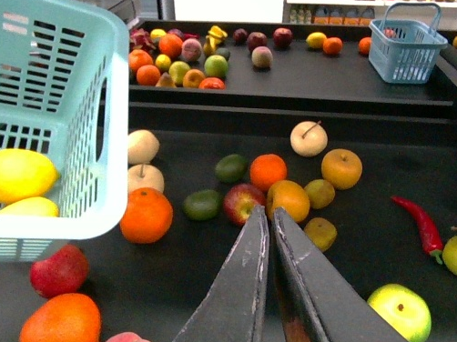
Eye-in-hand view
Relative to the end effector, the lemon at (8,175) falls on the left.
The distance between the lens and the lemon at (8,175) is 0.43m.
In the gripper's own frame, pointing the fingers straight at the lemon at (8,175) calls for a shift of 0.28m to the left and 0.19m down.
